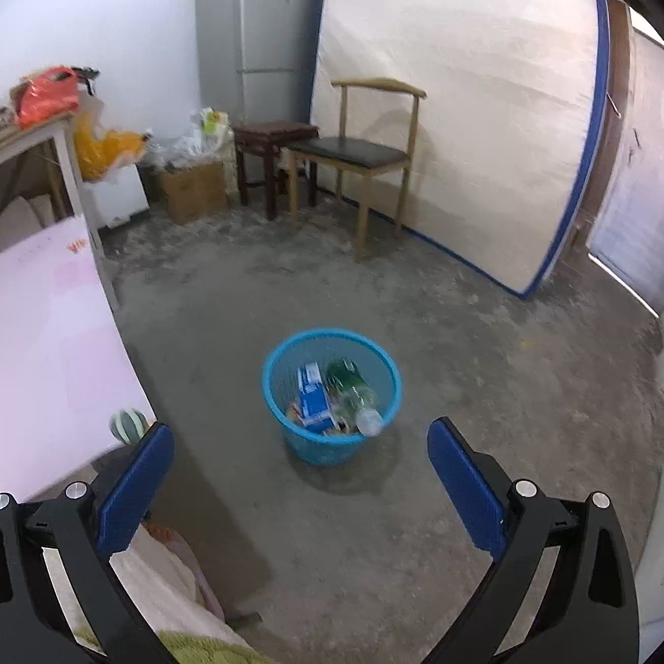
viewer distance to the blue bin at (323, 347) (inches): 26.1
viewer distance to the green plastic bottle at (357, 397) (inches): 20.3
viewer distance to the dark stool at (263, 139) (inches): 46.0
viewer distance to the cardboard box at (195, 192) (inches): 54.7
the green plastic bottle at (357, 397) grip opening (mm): 62
